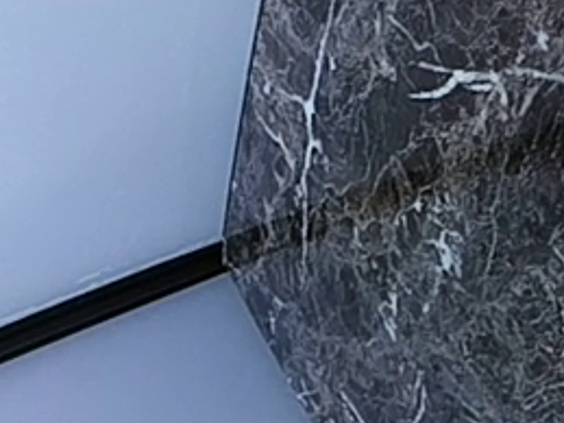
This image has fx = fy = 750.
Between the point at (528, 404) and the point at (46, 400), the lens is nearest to the point at (528, 404).
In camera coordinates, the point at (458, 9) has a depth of 349 mm.
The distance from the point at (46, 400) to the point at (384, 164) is 528 mm.
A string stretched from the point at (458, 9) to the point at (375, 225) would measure 184 mm.
